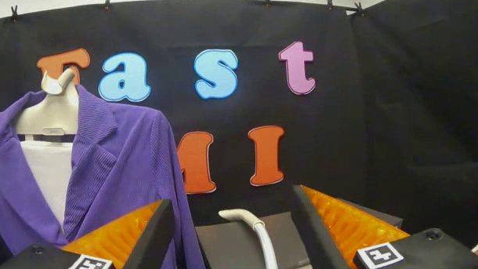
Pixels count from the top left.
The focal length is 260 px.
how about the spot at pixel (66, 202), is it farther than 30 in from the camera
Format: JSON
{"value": false}
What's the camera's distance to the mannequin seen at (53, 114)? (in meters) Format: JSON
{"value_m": 0.39}
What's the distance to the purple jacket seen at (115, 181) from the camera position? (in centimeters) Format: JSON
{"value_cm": 40}
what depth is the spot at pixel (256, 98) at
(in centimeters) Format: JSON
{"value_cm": 119}
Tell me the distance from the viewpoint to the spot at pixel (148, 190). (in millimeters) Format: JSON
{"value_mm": 422}
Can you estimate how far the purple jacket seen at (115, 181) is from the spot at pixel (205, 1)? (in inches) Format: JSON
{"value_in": 45}
